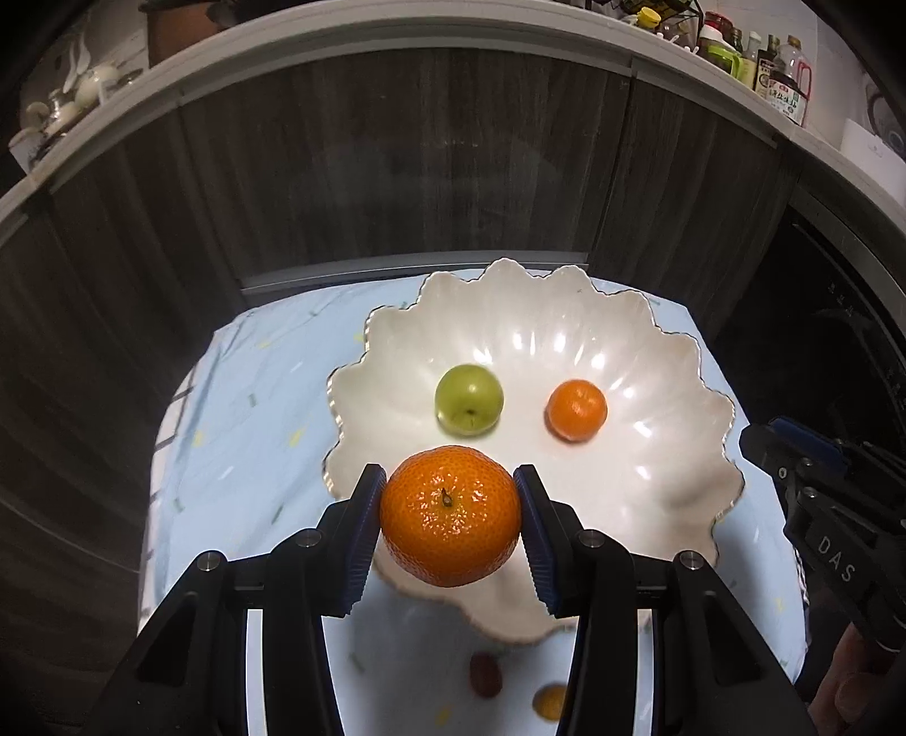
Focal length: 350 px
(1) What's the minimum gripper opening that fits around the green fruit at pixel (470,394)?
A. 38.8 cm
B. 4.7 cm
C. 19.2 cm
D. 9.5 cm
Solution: B
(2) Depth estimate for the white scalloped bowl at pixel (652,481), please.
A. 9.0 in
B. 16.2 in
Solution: A
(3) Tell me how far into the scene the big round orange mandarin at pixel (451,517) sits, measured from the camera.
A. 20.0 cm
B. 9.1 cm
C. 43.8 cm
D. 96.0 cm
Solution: B
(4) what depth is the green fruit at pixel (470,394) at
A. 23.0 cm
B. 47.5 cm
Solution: A
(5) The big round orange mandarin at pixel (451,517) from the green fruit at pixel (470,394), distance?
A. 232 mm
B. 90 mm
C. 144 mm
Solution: C
